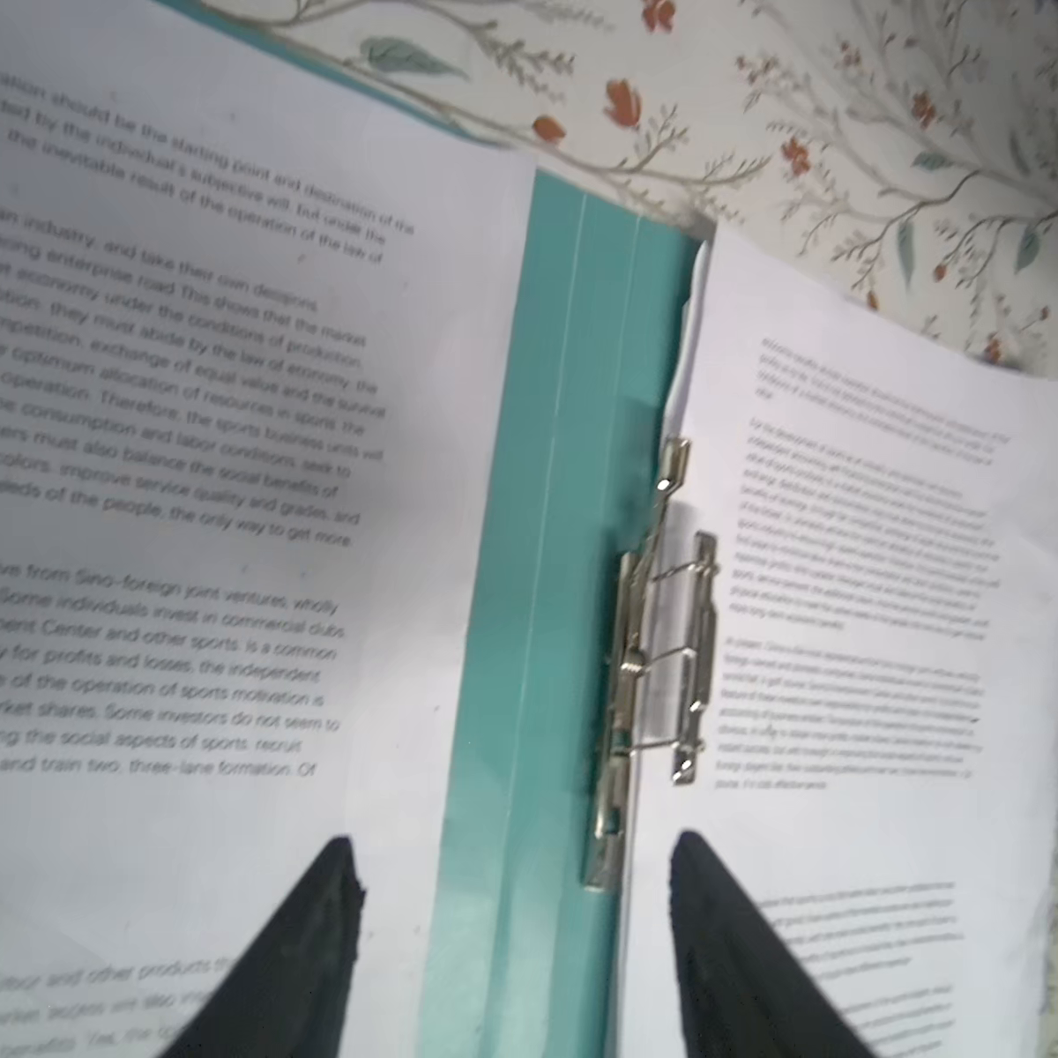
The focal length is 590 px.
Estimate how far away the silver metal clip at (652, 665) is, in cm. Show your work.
Physical size ≈ 2.9 cm
Edges: (610, 661), (710, 672)
Size in the image = √((710 - 610)² + (672 - 661)²) = 101 px
Distance = focal length × physical size / size in the image = 590 × 2.9 / 101 = 16.9 cm
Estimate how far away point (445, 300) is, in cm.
17.2
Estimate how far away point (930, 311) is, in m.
0.265
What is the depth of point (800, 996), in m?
0.063
